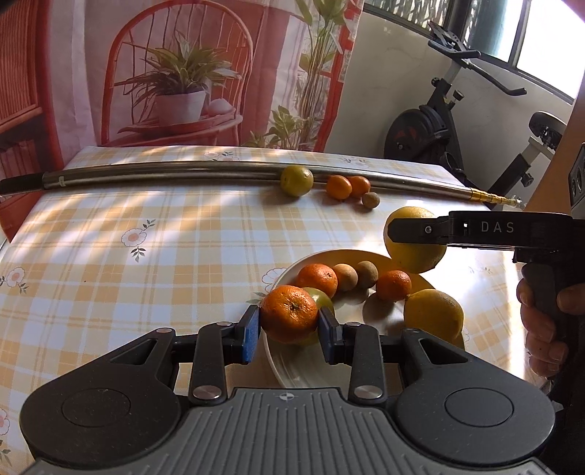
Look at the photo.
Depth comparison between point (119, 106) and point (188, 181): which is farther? Point (119, 106).
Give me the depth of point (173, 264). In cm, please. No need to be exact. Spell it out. Twenty-seven centimetres.
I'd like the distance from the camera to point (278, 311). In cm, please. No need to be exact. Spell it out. Fourteen centimetres.
